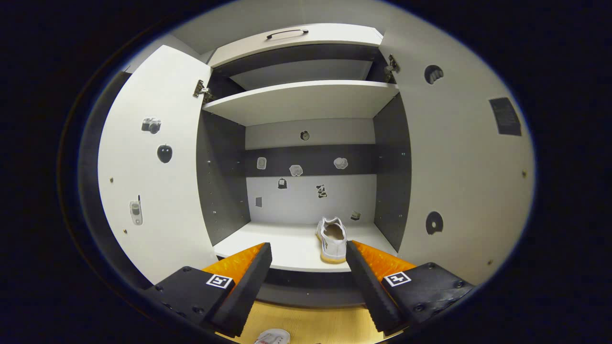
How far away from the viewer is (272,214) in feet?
1.85

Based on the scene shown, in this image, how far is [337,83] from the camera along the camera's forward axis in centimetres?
27.8

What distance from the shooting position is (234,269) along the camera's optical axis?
8.1 centimetres

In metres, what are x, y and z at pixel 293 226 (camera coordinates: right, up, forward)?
(-0.046, -0.209, 0.521)

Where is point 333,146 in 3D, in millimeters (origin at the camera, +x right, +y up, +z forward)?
(95, 116, 521)

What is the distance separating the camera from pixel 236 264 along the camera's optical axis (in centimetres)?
8.9

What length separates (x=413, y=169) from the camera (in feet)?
0.83

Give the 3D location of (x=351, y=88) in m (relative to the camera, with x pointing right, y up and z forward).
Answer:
(0.107, 0.233, 0.291)

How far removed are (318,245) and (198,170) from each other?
39.5 cm

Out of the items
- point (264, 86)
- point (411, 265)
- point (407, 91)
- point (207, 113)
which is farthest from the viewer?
point (264, 86)

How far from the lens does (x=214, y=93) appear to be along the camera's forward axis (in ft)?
1.13

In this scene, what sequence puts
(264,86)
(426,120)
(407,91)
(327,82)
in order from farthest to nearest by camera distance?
(264,86)
(327,82)
(407,91)
(426,120)

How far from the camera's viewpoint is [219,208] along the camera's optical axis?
391 mm

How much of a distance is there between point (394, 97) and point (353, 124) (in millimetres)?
224

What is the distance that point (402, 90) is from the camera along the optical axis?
0.23 m

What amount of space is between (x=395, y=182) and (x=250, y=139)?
537mm

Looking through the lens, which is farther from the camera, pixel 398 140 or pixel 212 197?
pixel 212 197

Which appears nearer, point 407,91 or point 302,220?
point 407,91

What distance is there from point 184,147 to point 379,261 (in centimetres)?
40.9

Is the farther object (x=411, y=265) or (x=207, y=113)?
(x=207, y=113)

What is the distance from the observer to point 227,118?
1.442 feet

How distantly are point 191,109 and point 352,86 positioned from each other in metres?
0.40

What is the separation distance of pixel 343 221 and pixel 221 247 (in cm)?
42.7
